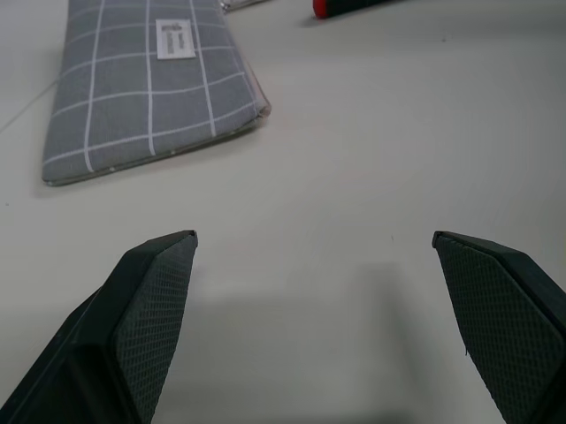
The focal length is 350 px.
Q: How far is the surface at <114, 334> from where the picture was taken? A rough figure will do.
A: 2 in
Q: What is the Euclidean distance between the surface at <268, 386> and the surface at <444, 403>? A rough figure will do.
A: 2 in
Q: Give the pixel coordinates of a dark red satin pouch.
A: This photo doesn't show any dark red satin pouch.
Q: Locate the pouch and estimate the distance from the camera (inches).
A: <151, 79>, 8 in
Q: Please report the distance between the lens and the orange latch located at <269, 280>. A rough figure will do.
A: This photo doesn't show any orange latch.
